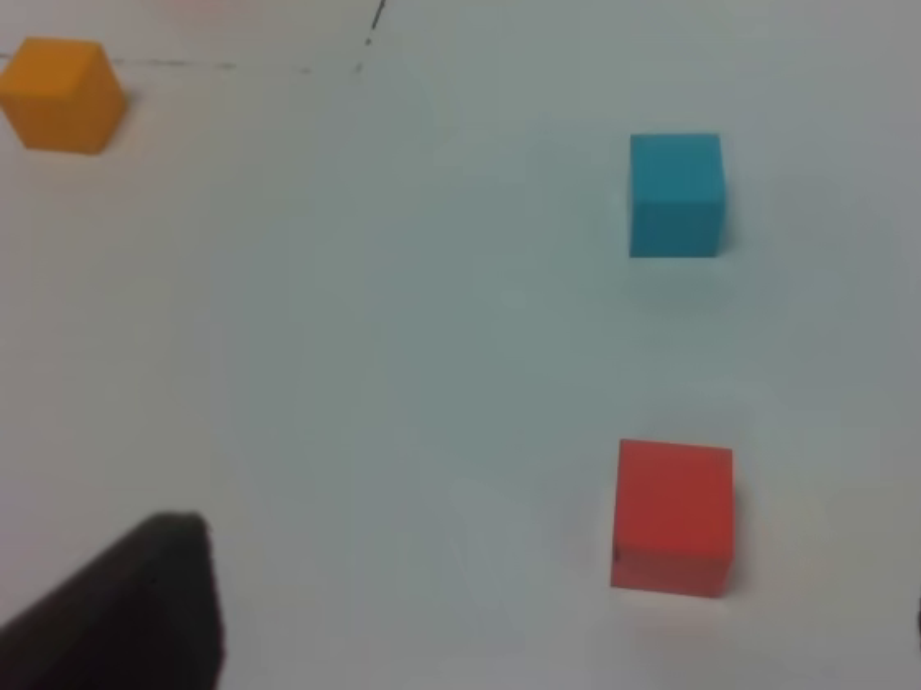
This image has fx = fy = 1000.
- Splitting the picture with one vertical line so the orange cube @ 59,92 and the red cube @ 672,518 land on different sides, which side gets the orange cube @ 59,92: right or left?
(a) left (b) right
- a
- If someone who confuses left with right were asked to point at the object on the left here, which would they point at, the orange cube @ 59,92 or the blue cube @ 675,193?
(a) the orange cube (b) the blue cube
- b
